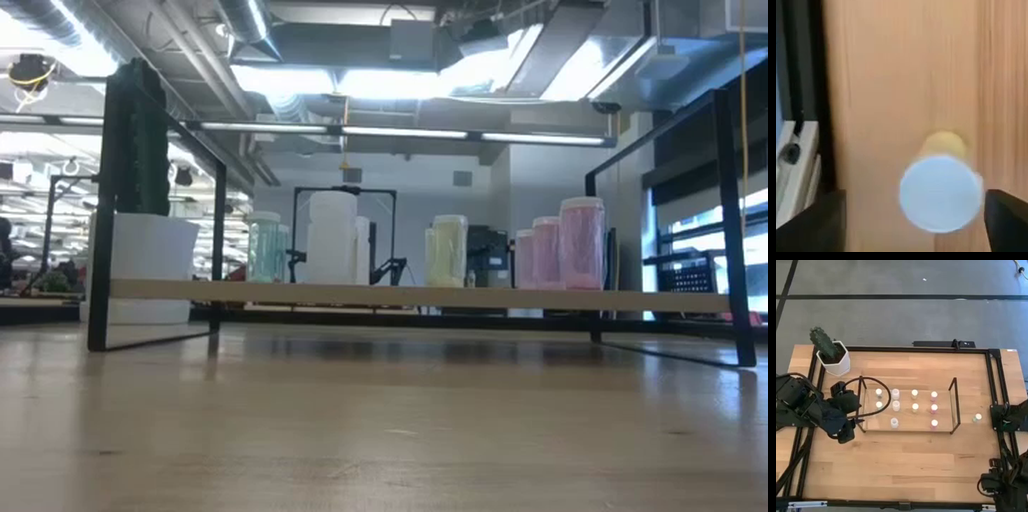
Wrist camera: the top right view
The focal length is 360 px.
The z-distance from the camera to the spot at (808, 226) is 7.6cm.
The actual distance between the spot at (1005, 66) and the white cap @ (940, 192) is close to 7.8cm.
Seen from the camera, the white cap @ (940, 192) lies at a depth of 11.1cm.
